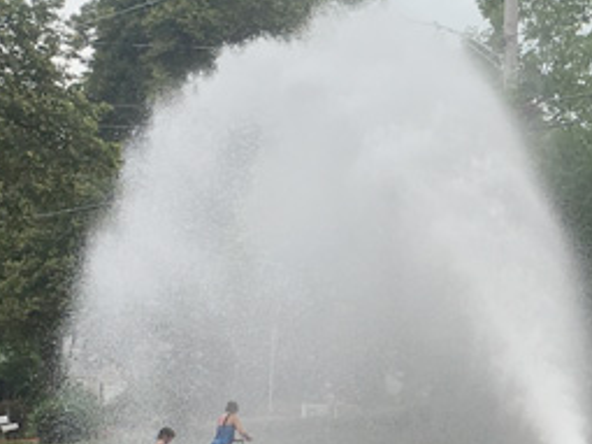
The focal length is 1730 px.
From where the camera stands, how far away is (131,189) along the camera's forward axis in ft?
130

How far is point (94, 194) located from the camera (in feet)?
159

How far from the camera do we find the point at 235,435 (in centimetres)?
2777

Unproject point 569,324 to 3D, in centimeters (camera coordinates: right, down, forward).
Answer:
(462, 172, 2909)

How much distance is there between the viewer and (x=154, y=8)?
5990 cm

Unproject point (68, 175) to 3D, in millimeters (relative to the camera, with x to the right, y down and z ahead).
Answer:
(-4104, -840, 31231)

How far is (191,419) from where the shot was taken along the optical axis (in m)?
36.7

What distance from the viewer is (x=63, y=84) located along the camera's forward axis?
102 ft

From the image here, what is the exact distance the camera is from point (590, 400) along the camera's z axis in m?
30.6

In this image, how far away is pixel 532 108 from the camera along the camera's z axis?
35.3m

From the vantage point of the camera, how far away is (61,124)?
3055 cm
